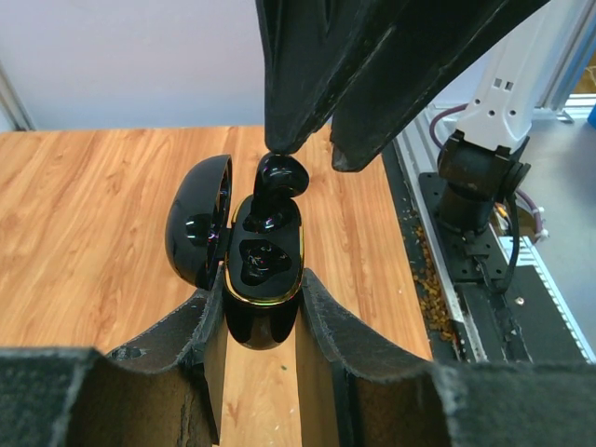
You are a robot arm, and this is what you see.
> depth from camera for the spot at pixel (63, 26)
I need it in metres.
0.653 metres
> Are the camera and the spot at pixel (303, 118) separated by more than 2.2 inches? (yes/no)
yes
